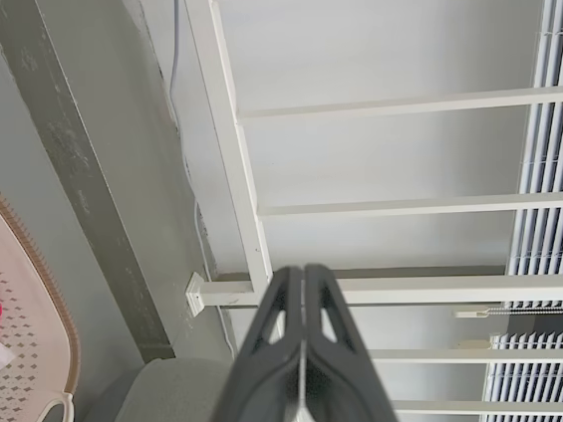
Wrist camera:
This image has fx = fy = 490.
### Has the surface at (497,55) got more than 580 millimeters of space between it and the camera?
yes

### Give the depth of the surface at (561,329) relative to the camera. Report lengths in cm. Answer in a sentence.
Seen from the camera, the surface at (561,329) lies at a depth of 102.1 centimeters.

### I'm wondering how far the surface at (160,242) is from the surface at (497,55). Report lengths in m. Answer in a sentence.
The segment joining the surface at (497,55) and the surface at (160,242) has a length of 0.727 meters.

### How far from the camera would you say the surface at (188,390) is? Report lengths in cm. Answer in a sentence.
Looking through the camera, the surface at (188,390) is about 69.5 centimeters away.

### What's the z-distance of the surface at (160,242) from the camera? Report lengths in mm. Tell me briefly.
The surface at (160,242) is at a depth of 924 millimeters.

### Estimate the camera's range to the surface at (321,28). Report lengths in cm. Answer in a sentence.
In camera coordinates, the surface at (321,28) has a depth of 95.3 centimeters.

